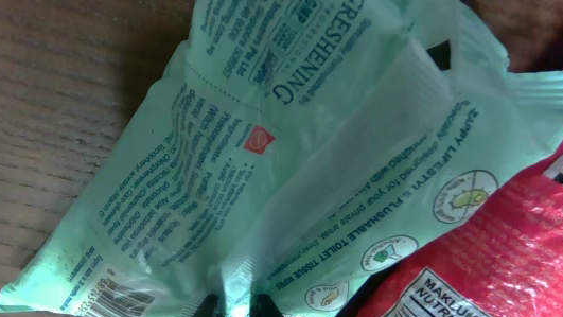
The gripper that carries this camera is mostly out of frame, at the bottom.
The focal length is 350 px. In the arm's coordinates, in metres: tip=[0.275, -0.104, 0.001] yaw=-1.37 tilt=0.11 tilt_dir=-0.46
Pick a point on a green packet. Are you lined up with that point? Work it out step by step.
Green packet: at (312, 153)
Spot straight below the gripper: (230, 312)
Gap right in the picture: about 0.017 m
Gap up in the picture: about 0.047 m
Picture right, in the arm's axes = (cos(yaw), sin(yaw)) = (cos(-1.37), sin(-1.37)) = (0.199, -0.980)
Picture up, in the arm's axes = (-sin(yaw), cos(yaw)) = (0.980, 0.199)
Move = gap right * picture right + gap up * picture up = 0.017 * (0.199, -0.980) + 0.047 * (0.980, 0.199) = (0.049, -0.007) m
New position = tip + move = (0.275, -0.104) + (0.049, -0.007) = (0.324, -0.111) m
Distance to move = sqrt(0.049^2 + (-0.007)^2) = 0.049 m
Lined up (within 0.02 m)? 0.049 >= 0.02, so no
